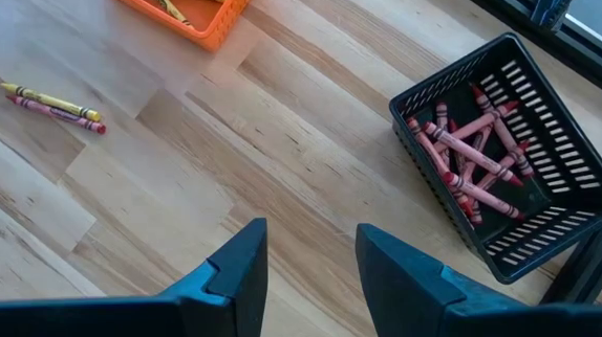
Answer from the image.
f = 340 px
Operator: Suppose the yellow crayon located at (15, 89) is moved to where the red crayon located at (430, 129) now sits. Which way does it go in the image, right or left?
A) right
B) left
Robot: A) right
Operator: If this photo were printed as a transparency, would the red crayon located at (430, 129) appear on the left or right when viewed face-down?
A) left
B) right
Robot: A) left
